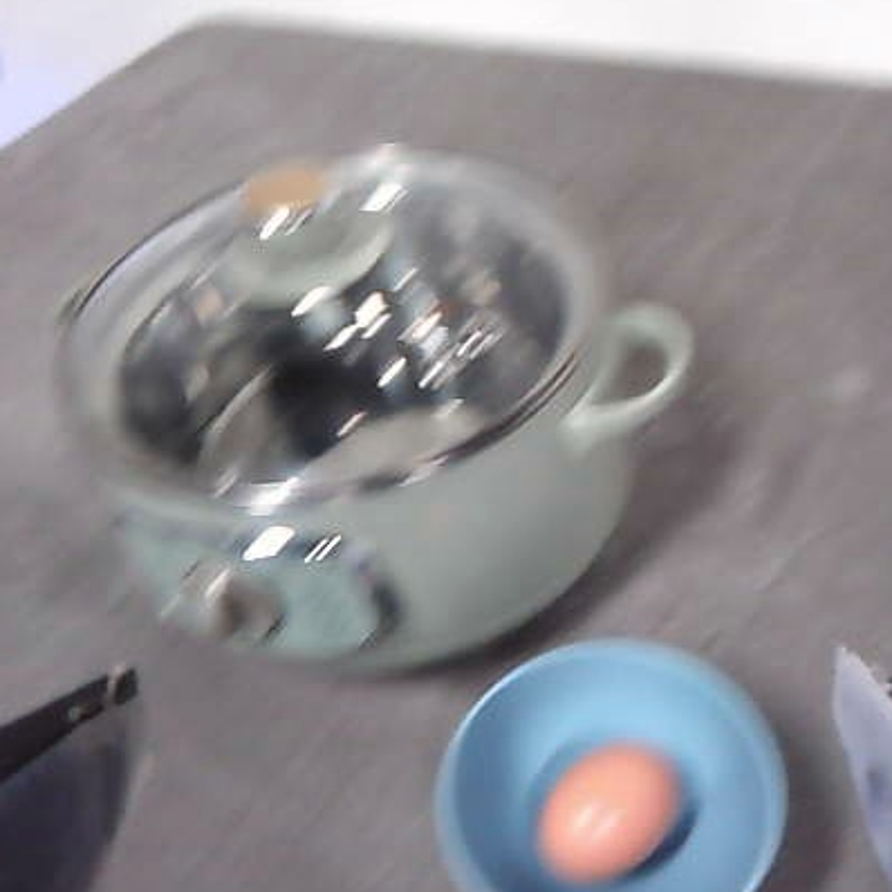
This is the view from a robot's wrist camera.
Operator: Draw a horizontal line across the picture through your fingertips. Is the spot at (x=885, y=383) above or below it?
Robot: The spot at (x=885, y=383) appears above the fingertips in the picture.
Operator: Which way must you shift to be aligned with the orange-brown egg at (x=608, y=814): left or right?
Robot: Right, that's it.
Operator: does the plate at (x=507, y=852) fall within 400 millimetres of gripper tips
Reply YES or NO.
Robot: YES
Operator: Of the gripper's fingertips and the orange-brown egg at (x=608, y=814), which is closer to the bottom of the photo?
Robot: The orange-brown egg at (x=608, y=814) is closer to the bottom edge than the gripper's fingertips.
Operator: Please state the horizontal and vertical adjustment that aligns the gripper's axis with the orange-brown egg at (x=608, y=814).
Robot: You'd move 40 millimetres right and 170 millimetres down.
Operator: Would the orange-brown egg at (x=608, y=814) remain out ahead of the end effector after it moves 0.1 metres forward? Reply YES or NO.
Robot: YES
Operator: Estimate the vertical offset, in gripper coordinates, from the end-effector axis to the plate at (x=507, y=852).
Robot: The gripper should go 191 millimetres down.
